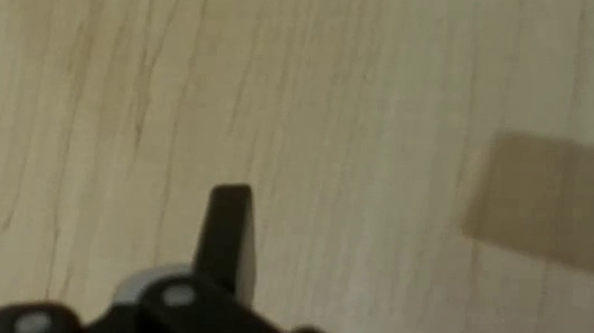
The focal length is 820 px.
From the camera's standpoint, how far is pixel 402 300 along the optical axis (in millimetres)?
185

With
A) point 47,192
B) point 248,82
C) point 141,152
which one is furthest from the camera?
point 47,192

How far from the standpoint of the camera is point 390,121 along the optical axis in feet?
0.618

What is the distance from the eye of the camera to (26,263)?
0.889 feet

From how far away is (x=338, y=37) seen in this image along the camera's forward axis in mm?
198

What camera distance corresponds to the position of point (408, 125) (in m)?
0.185

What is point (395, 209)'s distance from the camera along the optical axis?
0.186m

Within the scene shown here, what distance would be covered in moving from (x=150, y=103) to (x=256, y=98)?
0.133 ft

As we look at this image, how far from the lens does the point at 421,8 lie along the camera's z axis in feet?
0.607

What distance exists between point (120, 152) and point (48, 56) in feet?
0.160

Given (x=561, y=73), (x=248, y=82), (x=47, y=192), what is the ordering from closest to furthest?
(x=561, y=73)
(x=248, y=82)
(x=47, y=192)

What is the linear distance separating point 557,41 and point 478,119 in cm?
2.3

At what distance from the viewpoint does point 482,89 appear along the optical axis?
0.175 meters

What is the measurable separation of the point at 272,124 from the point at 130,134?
54mm

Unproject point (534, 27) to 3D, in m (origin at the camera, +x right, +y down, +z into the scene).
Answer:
(0.049, -0.029, 0.168)

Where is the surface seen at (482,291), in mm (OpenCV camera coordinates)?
(39, 26, 173)

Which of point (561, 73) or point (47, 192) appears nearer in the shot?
point (561, 73)

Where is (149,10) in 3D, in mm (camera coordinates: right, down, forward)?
(-43, -46, 240)

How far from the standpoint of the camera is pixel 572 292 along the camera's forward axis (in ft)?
0.528

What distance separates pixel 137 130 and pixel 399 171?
3.54 inches

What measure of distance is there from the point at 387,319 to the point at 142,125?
0.316 feet

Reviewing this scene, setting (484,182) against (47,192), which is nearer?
(484,182)

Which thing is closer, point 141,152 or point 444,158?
point 444,158
